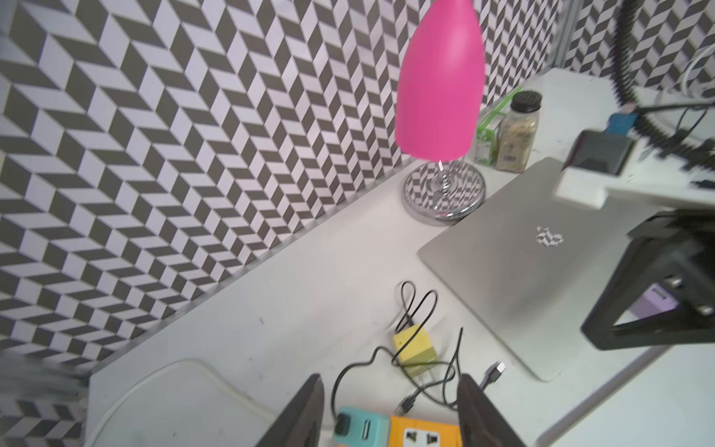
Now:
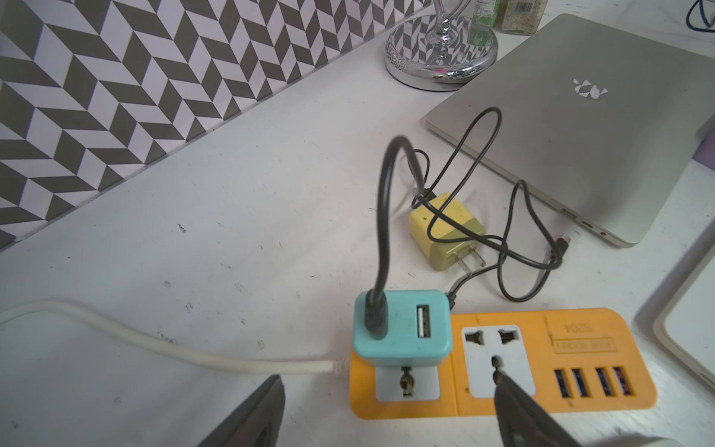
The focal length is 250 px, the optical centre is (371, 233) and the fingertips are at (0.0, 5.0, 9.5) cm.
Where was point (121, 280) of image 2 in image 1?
[227, 352]
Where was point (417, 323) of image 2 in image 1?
[363, 430]
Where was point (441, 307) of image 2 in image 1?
[376, 423]
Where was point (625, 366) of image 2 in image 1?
out of view
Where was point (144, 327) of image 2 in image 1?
[238, 387]
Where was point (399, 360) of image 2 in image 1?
out of view
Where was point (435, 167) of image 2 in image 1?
[418, 297]
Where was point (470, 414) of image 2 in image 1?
out of view
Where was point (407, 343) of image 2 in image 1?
[357, 439]
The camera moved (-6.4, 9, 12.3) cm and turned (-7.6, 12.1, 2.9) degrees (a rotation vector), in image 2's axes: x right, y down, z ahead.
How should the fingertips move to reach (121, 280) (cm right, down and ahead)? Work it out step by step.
In image 1: (227, 352)
Lens distortion: small, but non-square pixels can throw off triangulation
Depth by eye ≈ 21.3 cm
Right of the camera ≈ -21.4 cm
Down from the camera ≈ 3.7 cm
From the fingertips = (right, down, depth) − fingertips = (-21.4, 3.7, 21.3) − (0.0, 5.0, 9.5) = (-21.4, -1.3, 11.8) cm
Is that point where the fingertips would close? no
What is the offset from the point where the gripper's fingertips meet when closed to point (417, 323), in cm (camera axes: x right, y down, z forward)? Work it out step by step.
In image 1: (363, 430)
Lens distortion: small
Without the rotation = (363, 430) rotated by (7.6, -12.1, -2.9) degrees = (321, 386)
Parallax in x = 321 − 417 = -96 px
Pixels from centre = 321 − 371 = -50 px
Depth = (focal length × move right − pixels from centre × move ahead) ÷ parallax = (250 × (-6.4) − (-50) × 12.3) ÷ (-96) = (-1600 − (-615)) ÷ (-96) = -985 ÷ (-96) = 10.3 cm
Right of the camera ≈ 1.9 cm
Down from the camera ≈ 3.5 cm
From the fingertips = (right, down, depth) − fingertips = (1.9, 3.5, 10.3) − (0.0, 5.0, 9.5) = (1.9, -1.5, 0.8) cm
Is that point where the fingertips would close? maybe
